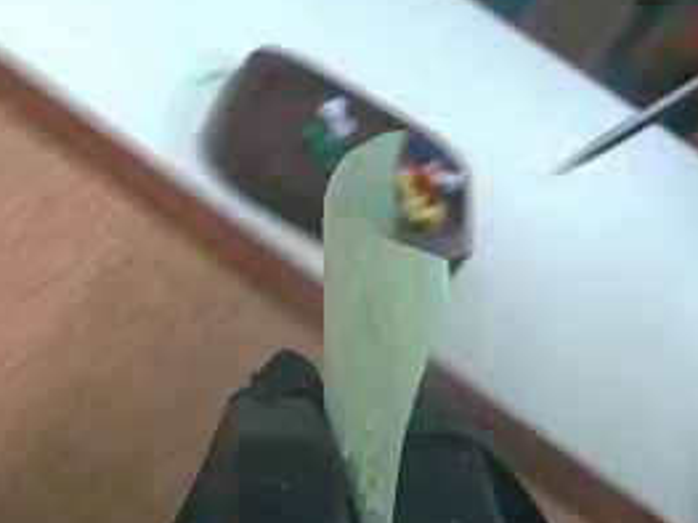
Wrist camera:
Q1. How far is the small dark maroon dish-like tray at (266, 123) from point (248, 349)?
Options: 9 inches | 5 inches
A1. 5 inches

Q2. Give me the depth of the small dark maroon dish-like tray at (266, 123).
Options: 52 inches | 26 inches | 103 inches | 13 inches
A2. 13 inches

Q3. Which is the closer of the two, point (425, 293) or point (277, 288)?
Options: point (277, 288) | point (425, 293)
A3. point (425, 293)

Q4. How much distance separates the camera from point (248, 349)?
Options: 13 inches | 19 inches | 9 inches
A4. 9 inches

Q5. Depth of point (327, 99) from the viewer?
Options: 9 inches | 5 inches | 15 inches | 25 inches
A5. 15 inches

